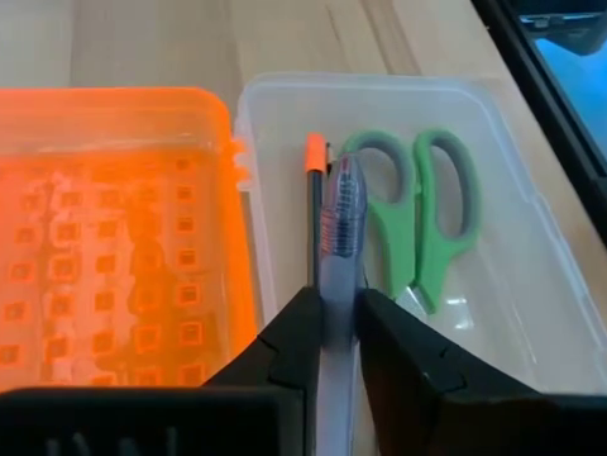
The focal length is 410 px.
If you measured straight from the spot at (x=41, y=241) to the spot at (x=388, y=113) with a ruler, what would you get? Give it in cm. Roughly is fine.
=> about 19 cm
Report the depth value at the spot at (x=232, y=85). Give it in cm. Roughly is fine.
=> about 24 cm
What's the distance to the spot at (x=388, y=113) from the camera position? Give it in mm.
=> about 245 mm
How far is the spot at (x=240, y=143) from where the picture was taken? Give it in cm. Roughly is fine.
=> about 19 cm
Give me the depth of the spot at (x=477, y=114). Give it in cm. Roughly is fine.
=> about 26 cm
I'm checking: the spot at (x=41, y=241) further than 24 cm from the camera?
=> no
